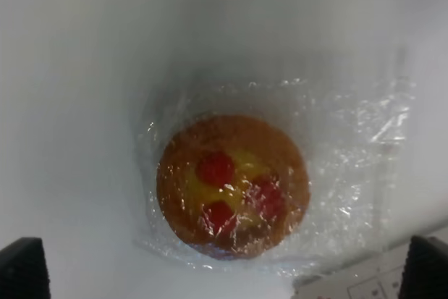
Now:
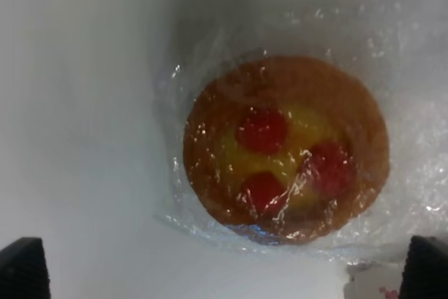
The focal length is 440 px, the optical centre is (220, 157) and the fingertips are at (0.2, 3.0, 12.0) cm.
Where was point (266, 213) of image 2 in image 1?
[221, 233]
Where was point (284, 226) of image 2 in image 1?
[236, 243]
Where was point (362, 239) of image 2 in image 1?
[295, 253]
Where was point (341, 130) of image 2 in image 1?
[271, 167]
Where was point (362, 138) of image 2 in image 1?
[286, 172]
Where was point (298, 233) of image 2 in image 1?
[246, 248]
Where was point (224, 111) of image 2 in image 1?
[186, 155]
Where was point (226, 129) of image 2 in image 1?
[188, 169]
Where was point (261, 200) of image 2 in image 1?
[217, 222]
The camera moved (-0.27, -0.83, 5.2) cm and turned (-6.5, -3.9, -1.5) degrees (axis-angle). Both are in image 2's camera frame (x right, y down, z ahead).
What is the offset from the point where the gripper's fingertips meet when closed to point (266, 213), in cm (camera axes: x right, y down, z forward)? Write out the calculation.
In image 1: (221, 233)
Lens distortion: small
Corrected for the turn = (221, 233) rotated by (6.5, 3.9, 1.5) degrees = (249, 183)
Shift in y = 183 - 213 = -30 px
Pixels from centre = 183 - 157 = 26 px
Depth = (focal length · move down - pixels from centre · move ahead) / shift = (440 · (-0.83) - 26 · 5.2) / (-30) = (-365.2 - 135.2) / (-30) = -500.4 / (-30) = 16.7 cm
Right of the camera = (x - centre x) · depth / focal length = (266 - 220) · 16.7 / 440 = 1.7 cm
Down from the camera = (y - centre y) · depth / focal length = (213 - 157) · 16.7 / 440 = 2.1 cm
Offset = (right, down, depth) - fingertips = (1.7, 2.1, 16.7) - (0.2, 3.0, 12.0) = (1.5, -0.9, 4.7) cm
If I closed now, would that point be between the fingertips? no
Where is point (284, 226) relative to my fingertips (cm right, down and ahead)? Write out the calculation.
In image 1: (236, 243)
Lens distortion: small
Corrected for the turn = (236, 243) rotated by (6.5, 3.9, 1.5) degrees = (264, 193)
Shift in y = 193 - 226 = -33 px
Pixels from centre = 193 - 157 = 36 px
Depth = (focal length · move down - pixels from centre · move ahead) / shift = (440 · (-0.83) - 36 · 5.2) / (-33) = (-365.2 - 187.2) / (-33) = -552.4 / (-33) = 16.7 cm
Right of the camera = (x - centre x) · depth / focal length = (284 - 220) · 16.7 / 440 = 2.4 cm
Down from the camera = (y - centre y) · depth / focal length = (226 - 157) · 16.7 / 440 = 2.6 cm
Offset = (right, down, depth) - fingertips = (2.4, 2.6, 16.7) - (0.2, 3.0, 12.0) = (2.2, -0.4, 4.7) cm
If I closed now, would that point be between the fingertips? no
